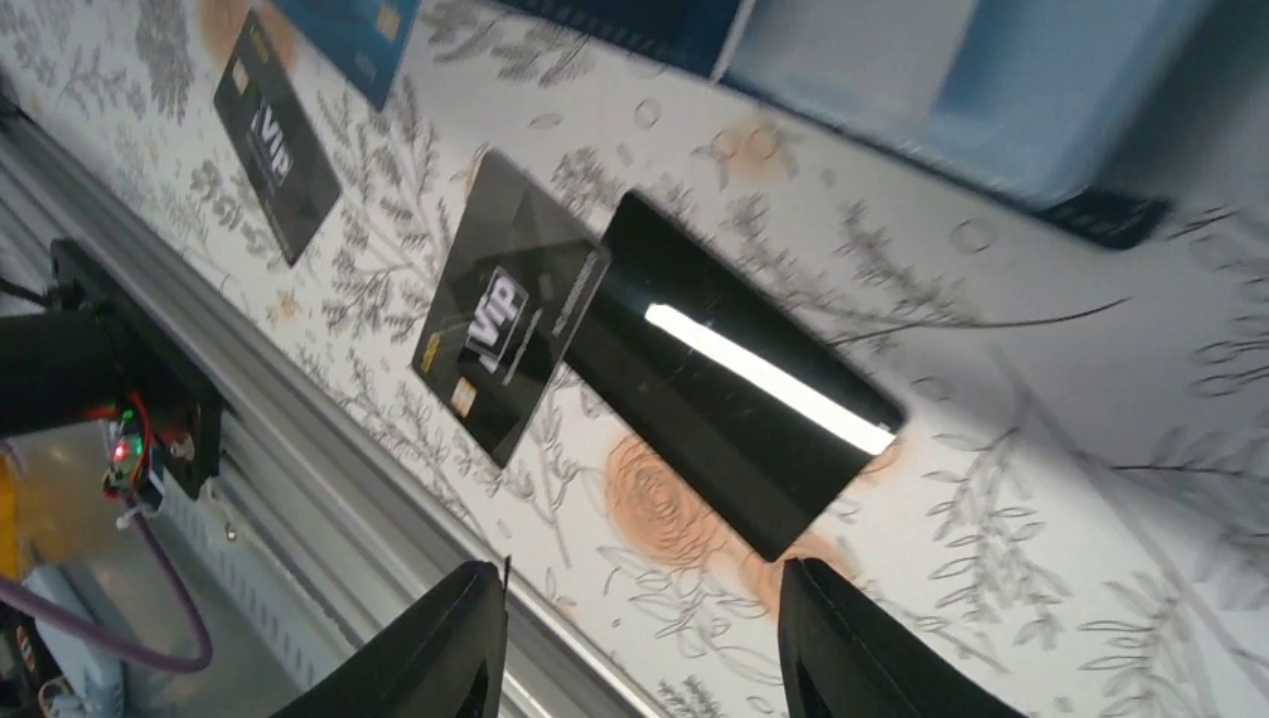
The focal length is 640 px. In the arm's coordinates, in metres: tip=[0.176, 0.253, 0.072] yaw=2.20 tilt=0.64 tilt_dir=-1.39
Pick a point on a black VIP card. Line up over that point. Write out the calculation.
Black VIP card: at (526, 265)
Where the gripper would land: (812, 467)
Offset right in the picture ≈ -0.086 m
Offset up in the picture ≈ 0.047 m
Picture right, in the arm's axes = (cos(yaw), sin(yaw)) = (cos(2.20), sin(2.20)) = (-0.589, 0.808)
Picture up, in the arm's axes = (-sin(yaw), cos(yaw)) = (-0.808, -0.589)
Move = offset right · picture right + offset up · picture up = -0.086 · (-0.589, 0.808) + 0.047 · (-0.808, -0.589) = (0.013, -0.097) m
Target = tip + move = (0.176, 0.253) + (0.013, -0.097) = (0.189, 0.156) m
Length of the move = √(0.013² + (-0.097)²) = 0.098 m
Lined up to begin with (within 0.02 m)? 0.098 ≥ 0.02, so no
